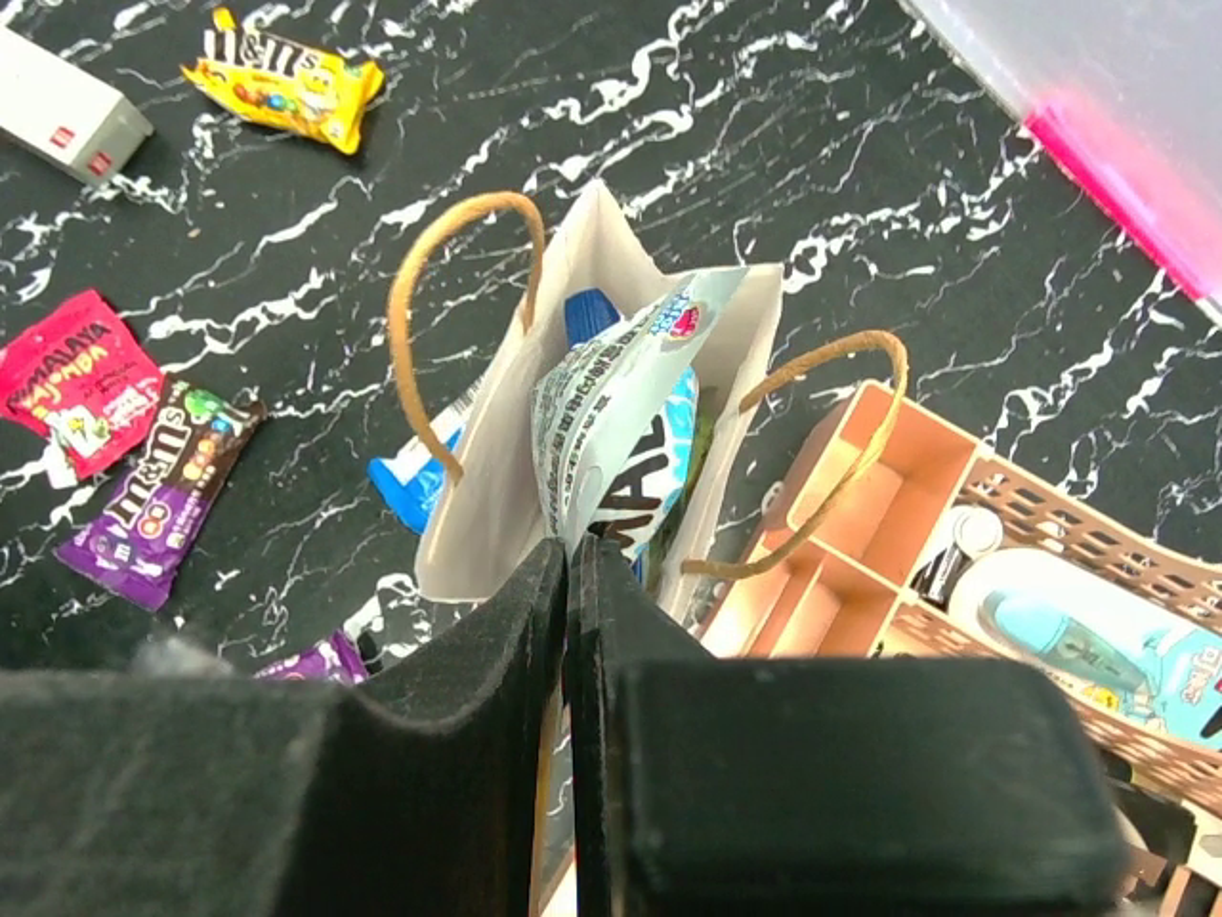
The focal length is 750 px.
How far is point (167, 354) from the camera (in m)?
0.452
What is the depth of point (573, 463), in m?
0.145
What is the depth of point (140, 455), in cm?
44.0
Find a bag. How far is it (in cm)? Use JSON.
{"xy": [485, 526], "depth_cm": 28.6}
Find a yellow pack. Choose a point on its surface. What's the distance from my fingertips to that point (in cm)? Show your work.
Where the fingertips would meet: pixel (571, 550), depth ~ 14.9 cm
Yellow pack: pixel (281, 85), depth ~ 46.0 cm
Forward = object depth - fingertip depth = 46.0 - 14.9 = 31.1 cm
Right of the fingertips ~ -19.7 cm
Down from the fingertips ~ -25.2 cm
Total distance = sqrt(forward**2 + right**2 + down**2) = sqrt(31.1**2 + (-19.7)**2 + (-25.2)**2) = 44.6 cm
